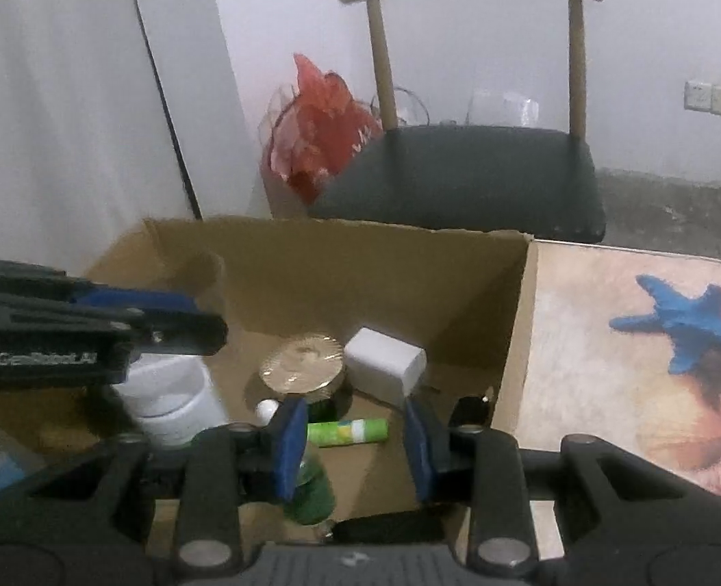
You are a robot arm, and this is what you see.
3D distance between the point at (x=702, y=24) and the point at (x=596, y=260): 116.5 cm.
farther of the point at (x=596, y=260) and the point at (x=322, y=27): The point at (x=322, y=27).
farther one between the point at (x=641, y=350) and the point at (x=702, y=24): The point at (x=702, y=24).
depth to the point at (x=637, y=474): 7.3 cm.
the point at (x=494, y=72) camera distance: 140.7 cm.
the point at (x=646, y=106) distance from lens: 123.7 cm.
